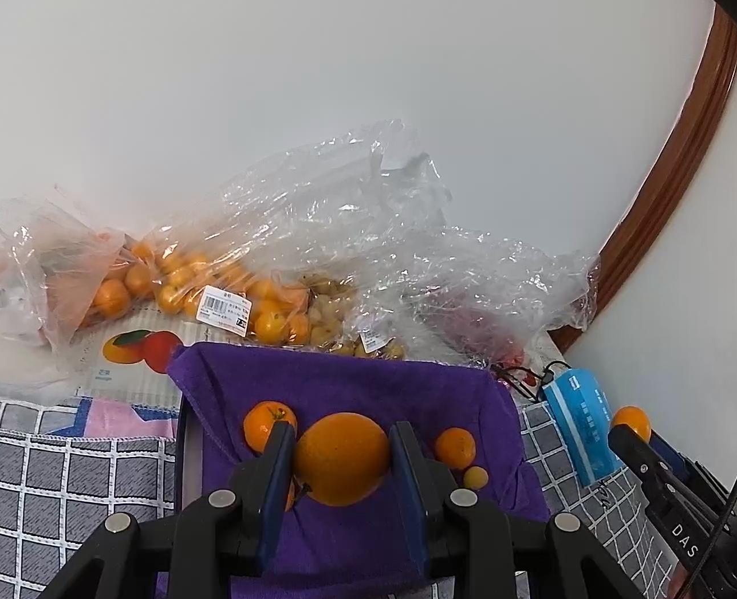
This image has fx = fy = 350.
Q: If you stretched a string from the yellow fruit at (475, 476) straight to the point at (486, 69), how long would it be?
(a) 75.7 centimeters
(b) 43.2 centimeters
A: (b)
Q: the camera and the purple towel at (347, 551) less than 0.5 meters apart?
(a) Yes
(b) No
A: (a)
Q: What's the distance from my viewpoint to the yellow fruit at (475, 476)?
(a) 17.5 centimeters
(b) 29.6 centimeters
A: (b)
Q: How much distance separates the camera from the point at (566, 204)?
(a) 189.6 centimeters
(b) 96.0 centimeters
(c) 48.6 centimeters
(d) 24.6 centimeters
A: (c)
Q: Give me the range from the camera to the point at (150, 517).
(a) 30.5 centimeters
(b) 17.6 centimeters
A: (b)
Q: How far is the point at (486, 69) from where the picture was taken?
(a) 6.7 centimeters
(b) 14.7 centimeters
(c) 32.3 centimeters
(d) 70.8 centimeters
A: (c)
